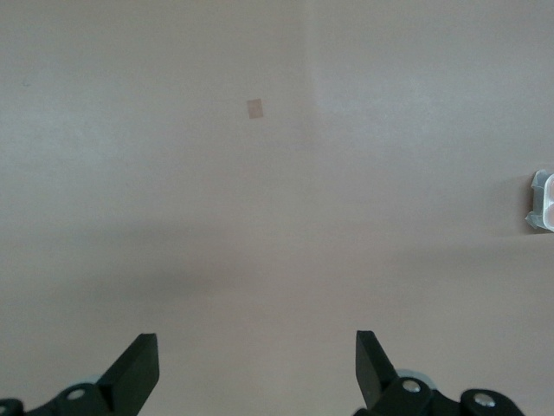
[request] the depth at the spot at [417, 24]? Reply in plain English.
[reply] Measured from the camera, the spot at [417, 24] is 0.54m away.
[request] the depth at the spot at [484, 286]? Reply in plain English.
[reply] Measured from the camera, the spot at [484, 286] is 0.61m away.
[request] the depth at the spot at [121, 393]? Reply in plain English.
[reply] Measured from the camera, the spot at [121, 393] is 0.12m away.
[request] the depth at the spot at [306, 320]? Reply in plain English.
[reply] Measured from the camera, the spot at [306, 320] is 0.61m away.
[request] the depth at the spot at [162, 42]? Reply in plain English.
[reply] Measured from the camera, the spot at [162, 42] is 0.54m away.
